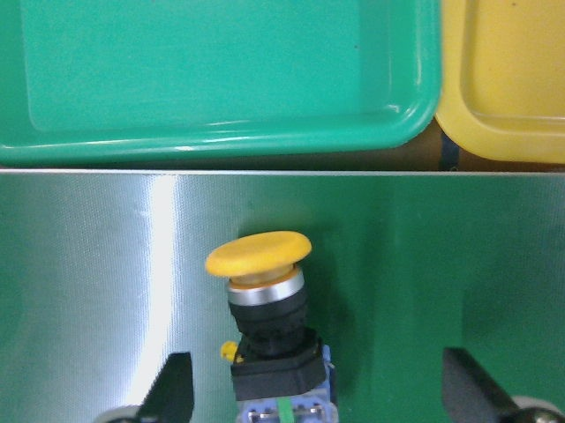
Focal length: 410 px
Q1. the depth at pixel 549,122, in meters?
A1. About 0.210 meters.

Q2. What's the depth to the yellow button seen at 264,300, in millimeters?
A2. About 137 millimeters.

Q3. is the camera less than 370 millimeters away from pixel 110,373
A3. Yes.

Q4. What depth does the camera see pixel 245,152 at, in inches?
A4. About 8.0 inches.

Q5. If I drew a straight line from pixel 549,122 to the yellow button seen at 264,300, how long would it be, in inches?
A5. About 7.0 inches.

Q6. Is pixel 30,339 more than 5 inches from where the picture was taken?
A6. Yes.

